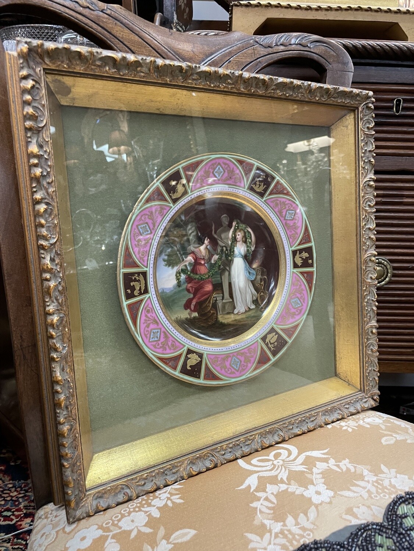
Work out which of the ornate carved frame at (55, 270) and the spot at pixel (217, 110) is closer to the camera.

the ornate carved frame at (55, 270)

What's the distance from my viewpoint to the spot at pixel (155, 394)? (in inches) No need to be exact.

20 inches

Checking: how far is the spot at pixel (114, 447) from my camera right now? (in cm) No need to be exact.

48 centimetres

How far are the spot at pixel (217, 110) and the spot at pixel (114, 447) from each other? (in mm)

377 millimetres

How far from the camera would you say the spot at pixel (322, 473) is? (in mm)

493 millimetres

